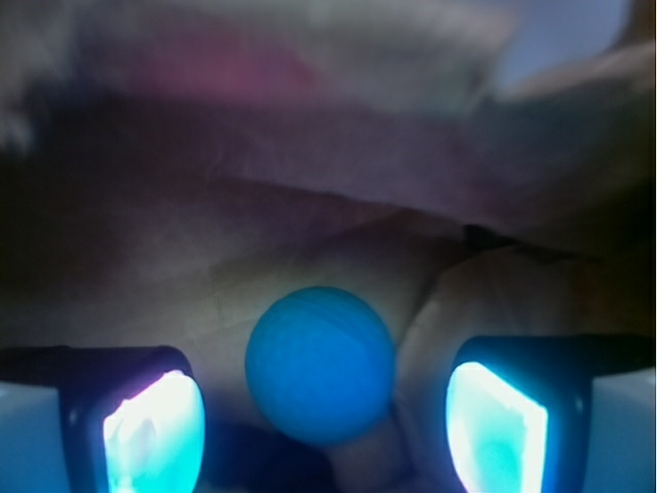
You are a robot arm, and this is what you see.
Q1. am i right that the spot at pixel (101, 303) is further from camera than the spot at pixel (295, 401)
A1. yep

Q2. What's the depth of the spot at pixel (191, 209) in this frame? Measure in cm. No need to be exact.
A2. Roughly 10 cm.

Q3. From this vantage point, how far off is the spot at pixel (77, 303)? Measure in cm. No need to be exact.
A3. Around 10 cm.

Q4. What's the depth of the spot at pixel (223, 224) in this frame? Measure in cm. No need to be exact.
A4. Looks like 11 cm.

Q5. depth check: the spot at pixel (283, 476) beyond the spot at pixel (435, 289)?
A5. nope

